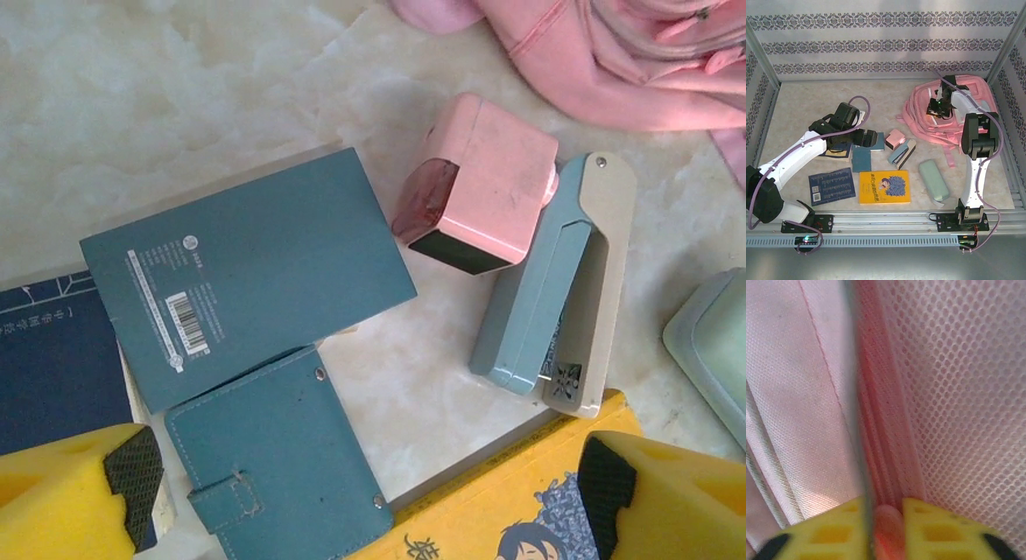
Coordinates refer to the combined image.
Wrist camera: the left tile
**Question:** Please work out how wide the pink box located at (478, 186) is.
**Answer:** 6.5 cm

**Question:** How far does the camera sit from the pink box located at (478, 186)?
**Answer:** The depth is 22.7 cm.

**Question:** The grey-blue stapler located at (560, 303) — depth?
**Answer:** Depth: 25.3 cm.

